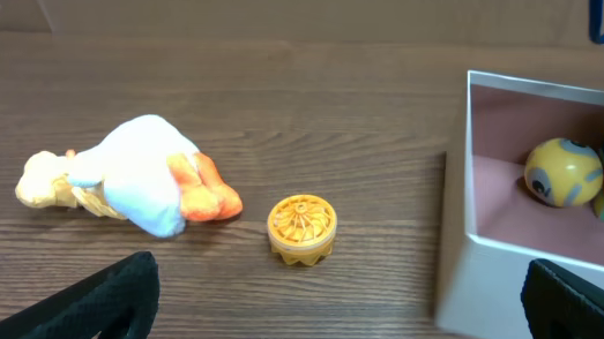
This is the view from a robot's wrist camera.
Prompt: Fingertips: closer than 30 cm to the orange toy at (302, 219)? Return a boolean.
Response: true

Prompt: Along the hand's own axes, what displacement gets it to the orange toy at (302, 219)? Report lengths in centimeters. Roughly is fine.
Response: left by 3 cm, down by 10 cm, forward by 15 cm

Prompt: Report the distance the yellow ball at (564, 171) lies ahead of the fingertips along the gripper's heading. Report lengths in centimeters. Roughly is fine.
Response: 19 cm

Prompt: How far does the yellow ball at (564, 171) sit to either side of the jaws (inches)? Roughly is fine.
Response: right by 7 in

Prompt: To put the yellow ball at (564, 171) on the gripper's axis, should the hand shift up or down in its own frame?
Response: down

